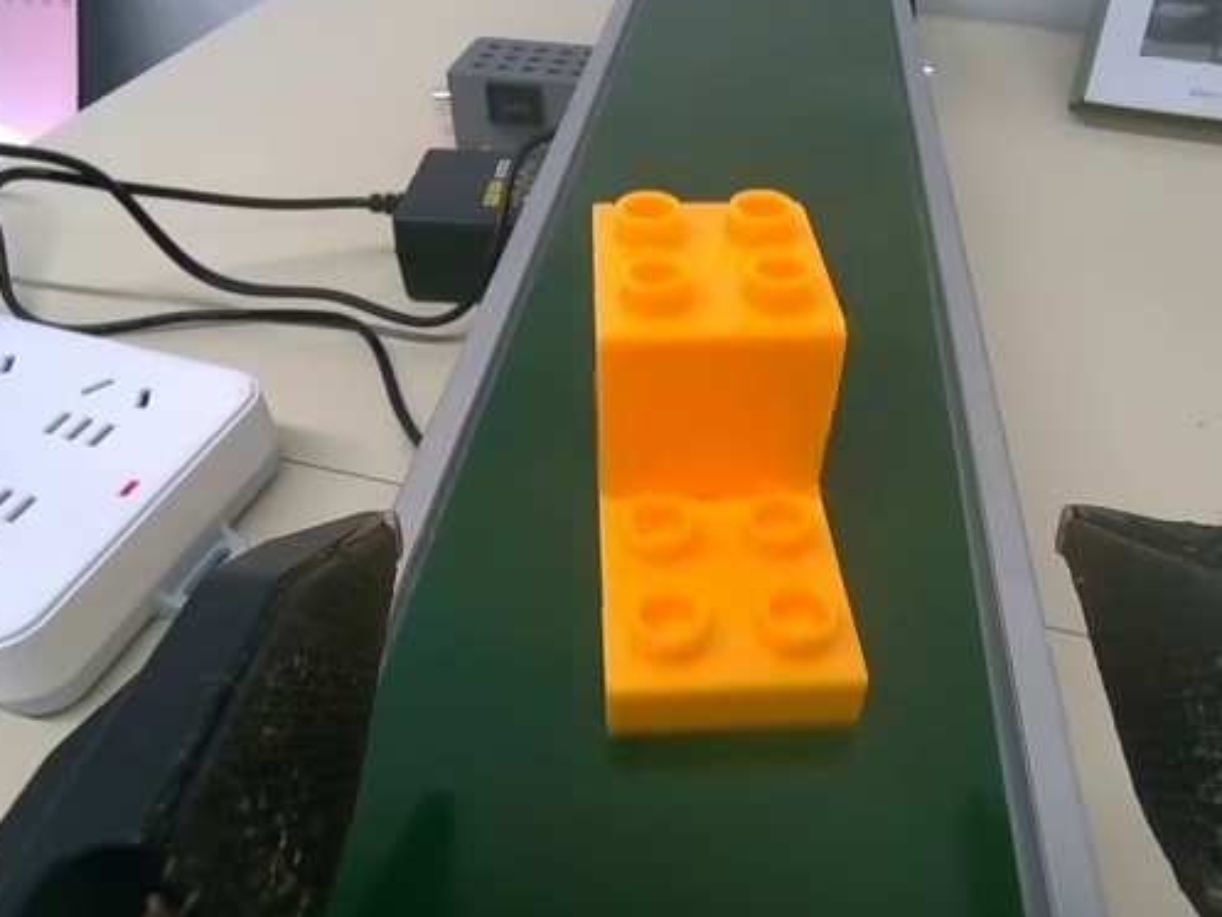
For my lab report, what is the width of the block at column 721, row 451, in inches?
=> Approx. 1.2 in.
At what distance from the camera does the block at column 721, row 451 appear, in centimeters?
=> Approx. 12.8 cm.
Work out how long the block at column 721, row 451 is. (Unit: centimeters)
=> Approx. 7.3 cm.
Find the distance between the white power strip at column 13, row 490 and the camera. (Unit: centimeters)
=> Approx. 21.8 cm.
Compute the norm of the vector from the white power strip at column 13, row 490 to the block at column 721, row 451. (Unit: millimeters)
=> Approx. 178 mm.
